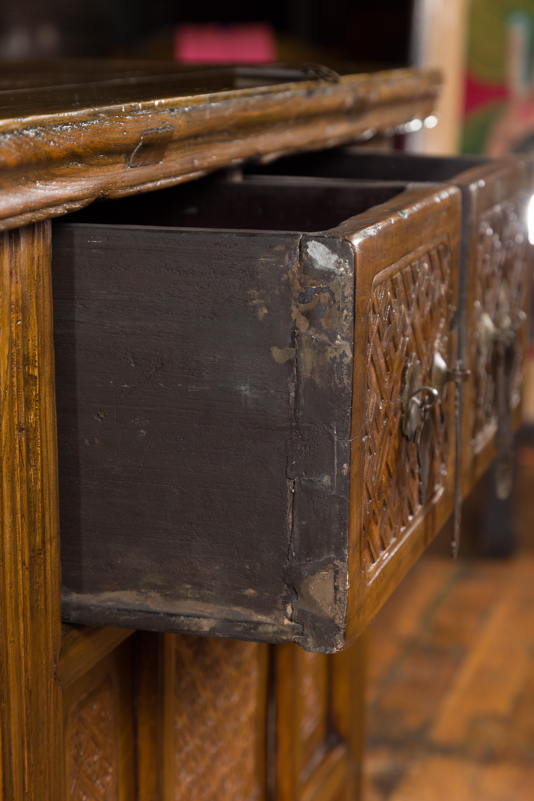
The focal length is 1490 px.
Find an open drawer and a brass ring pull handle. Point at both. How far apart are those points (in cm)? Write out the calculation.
Open drawer: pixel (254, 402), depth ≈ 62.9 cm
Brass ring pull handle: pixel (425, 424), depth ≈ 72.2 cm
Gap in the image plane ≈ 8.3 cm
Depth gap = 72.2 - 62.9 = 9.3 cm
Straight-line distance = sqrt(gap in the image plane^2 + depth gap^2) = sqrt(8.3^2 + 9.3^2) = 12.5 cm
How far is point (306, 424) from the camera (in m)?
0.62
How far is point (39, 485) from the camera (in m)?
0.64
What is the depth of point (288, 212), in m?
0.79
